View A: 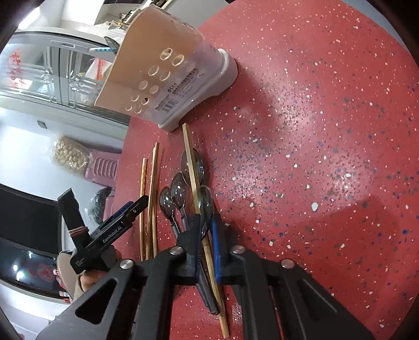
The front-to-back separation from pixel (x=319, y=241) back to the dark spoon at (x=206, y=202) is 7.0cm.
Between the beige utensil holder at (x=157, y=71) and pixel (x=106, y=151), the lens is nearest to the beige utensil holder at (x=157, y=71).
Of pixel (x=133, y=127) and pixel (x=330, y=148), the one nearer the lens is pixel (x=330, y=148).
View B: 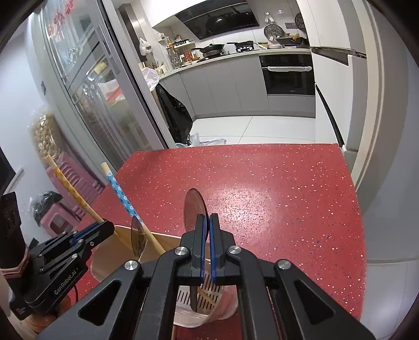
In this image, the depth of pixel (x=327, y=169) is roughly 28.5cm.
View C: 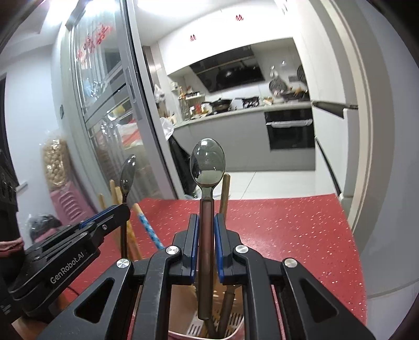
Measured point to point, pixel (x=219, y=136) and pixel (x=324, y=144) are 145.2cm apart.
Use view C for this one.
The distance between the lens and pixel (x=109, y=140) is 74.4cm.
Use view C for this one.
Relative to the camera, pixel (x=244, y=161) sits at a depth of 198.6cm.
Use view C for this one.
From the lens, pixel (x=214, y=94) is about 219.7cm away.
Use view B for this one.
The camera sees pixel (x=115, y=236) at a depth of 17.3cm.
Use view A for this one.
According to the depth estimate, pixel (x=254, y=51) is 14.8cm from the camera.
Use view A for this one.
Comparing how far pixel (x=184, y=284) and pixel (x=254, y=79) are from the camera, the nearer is pixel (x=184, y=284).
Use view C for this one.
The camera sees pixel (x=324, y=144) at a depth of 67.2cm.
